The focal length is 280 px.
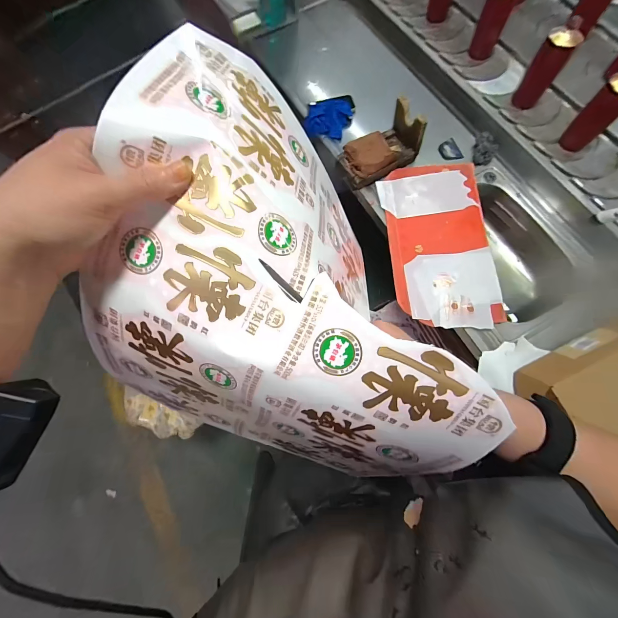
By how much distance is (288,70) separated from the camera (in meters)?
1.156

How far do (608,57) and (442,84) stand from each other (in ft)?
1.534

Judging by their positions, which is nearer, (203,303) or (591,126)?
(203,303)

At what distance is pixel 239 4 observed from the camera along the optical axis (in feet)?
3.789

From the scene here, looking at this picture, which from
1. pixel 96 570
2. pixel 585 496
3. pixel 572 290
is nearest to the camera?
pixel 585 496

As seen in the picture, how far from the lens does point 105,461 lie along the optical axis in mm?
1346

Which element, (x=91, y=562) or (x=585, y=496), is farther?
(x=91, y=562)

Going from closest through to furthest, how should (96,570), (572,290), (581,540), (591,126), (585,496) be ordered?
(581,540) → (585,496) → (591,126) → (572,290) → (96,570)

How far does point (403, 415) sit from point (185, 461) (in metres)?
1.393

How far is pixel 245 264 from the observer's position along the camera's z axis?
0.210 metres

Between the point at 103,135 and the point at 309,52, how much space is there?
1.293m

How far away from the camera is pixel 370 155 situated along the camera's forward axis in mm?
856

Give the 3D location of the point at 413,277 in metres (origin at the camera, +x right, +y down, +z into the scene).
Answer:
(0.284, -0.087, 0.769)

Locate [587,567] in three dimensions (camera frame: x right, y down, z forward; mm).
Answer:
(153, 143, 156)

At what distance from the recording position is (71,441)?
4.252ft

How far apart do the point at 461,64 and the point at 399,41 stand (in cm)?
22.8

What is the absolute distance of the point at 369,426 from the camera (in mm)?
220

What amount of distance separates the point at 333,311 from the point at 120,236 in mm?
168

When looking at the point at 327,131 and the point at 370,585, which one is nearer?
the point at 370,585

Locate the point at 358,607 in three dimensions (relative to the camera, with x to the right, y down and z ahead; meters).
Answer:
(0.029, 0.173, 0.164)

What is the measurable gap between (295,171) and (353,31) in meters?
1.172

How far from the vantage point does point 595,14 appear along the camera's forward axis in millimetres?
781

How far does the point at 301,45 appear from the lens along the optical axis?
1103 millimetres
